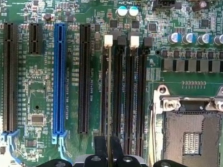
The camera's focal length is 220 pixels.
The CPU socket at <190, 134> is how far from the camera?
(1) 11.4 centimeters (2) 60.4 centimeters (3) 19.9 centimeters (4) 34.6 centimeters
3

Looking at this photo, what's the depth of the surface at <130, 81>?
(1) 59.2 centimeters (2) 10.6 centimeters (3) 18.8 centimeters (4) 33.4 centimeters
3

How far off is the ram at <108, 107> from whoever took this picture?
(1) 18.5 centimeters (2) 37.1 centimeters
1

